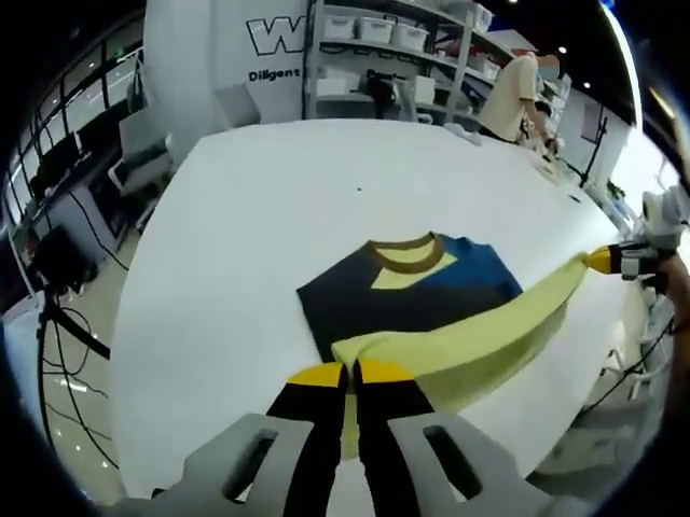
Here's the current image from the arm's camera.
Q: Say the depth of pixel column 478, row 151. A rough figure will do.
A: 81 cm
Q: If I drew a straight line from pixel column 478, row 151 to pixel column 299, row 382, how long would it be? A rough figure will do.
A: 107 cm
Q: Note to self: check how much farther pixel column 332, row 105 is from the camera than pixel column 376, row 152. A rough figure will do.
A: 140 cm
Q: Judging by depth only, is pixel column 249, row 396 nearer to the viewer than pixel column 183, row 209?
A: yes
